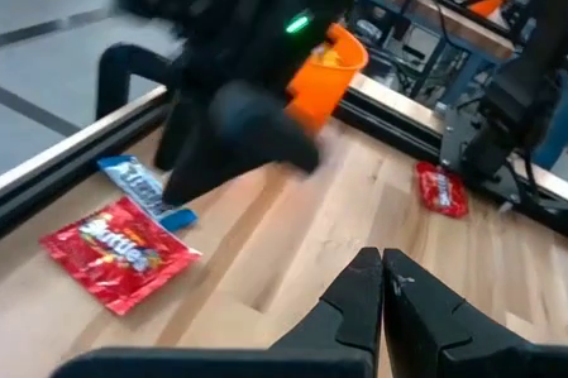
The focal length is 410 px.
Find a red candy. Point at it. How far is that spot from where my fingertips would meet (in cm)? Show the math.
Where the fingertips would meet: pixel (384, 269), depth ≈ 11.0 cm
Red candy: pixel (118, 252), depth ≈ 29.4 cm
Forward = object depth - fingertip depth = 29.4 - 11.0 = 18.4 cm
Right of the fingertips ≈ -17.5 cm
Down from the fingertips ≈ 2.0 cm
Distance = √(forward² + right² + down²) = √(18.4² + (-17.5)² + 2.0²) = 25.5 cm
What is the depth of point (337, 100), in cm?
46.5
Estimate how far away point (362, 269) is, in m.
0.089
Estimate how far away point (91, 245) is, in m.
0.292
